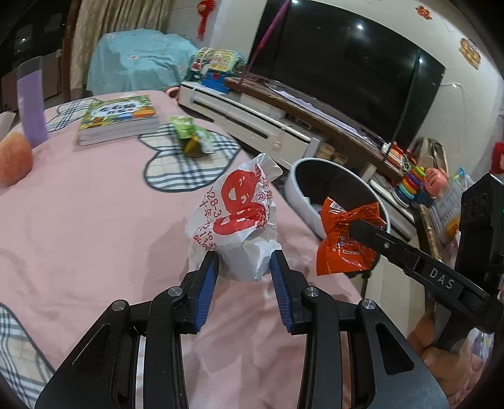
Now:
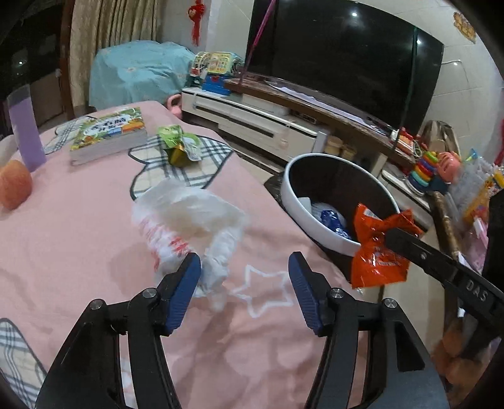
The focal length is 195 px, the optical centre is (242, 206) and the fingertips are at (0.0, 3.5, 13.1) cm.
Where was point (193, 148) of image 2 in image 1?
[204, 141]
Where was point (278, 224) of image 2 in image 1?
[287, 219]
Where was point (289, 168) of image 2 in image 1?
[295, 170]
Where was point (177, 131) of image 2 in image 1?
[189, 122]
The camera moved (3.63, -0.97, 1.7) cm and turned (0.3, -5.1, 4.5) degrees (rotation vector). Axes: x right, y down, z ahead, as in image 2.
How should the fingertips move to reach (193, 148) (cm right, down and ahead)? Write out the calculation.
Same point in image 1: (204, 141)
Lens distortion: small
Corrected for the turn = (204, 141) rotated by (-0.3, 5.1, -4.5) degrees = (217, 146)
Parallax in x = 217 - 193 = 24 px
Pixels from centre = 217 - 242 = -25 px
Depth = (focal length * move right - pixels from centre * move ahead) / parallax = (195 * 3.63 - (-25) * 1.7) / 24 = (707.85 - (-42.5)) / 24 = 750.35 / 24 = 31.3 cm
Right of the camera: about -8.3 cm
Down from the camera: about -9.9 cm
Offset = (right, down, depth) - fingertips = (-8.3, -9.9, 31.3) - (0.0, 3.5, 13.1) = (-8.3, -13.4, 18.2) cm
Is that point where the fingertips would close? no
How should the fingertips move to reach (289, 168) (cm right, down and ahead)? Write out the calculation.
Same point in image 1: (295, 170)
Lens distortion: small
Corrected for the turn = (295, 170) rotated by (-0.3, 5.1, -4.5) degrees = (311, 165)
Parallax in x = 311 - 289 = 22 px
Pixels from centre = 311 - 242 = 69 px
Depth = (focal length * move right - pixels from centre * move ahead) / parallax = (195 * 3.63 - 69 * 1.7) / 22 = (707.85 - 117.3) / 22 = 590.55 / 22 = 26.8 cm
Right of the camera: about 6.8 cm
Down from the camera: about -5.4 cm
Offset = (right, down, depth) - fingertips = (6.8, -5.4, 26.8) - (0.0, 3.5, 13.1) = (6.8, -8.9, 13.7) cm
Is that point where the fingertips would close? no
